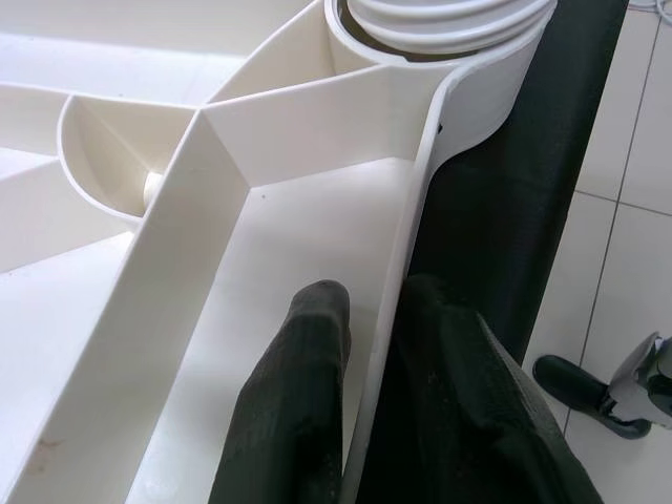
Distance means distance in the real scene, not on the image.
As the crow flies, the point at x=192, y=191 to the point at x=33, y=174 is 5.9 centimeters.
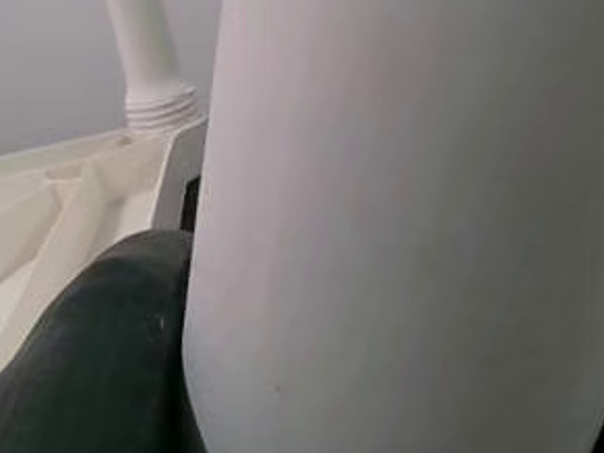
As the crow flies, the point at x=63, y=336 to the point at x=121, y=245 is 1.3 centimeters.
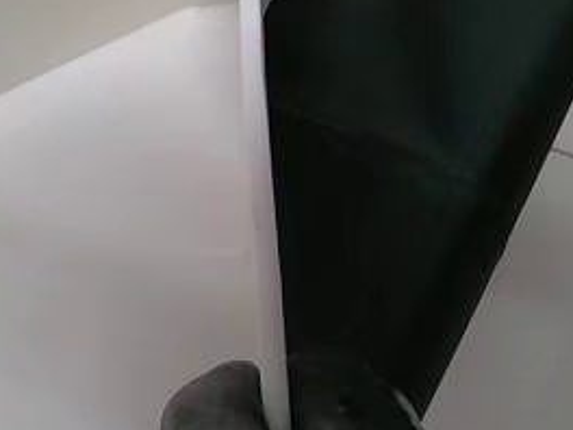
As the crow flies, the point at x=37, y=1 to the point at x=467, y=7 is 9.4 centimeters.
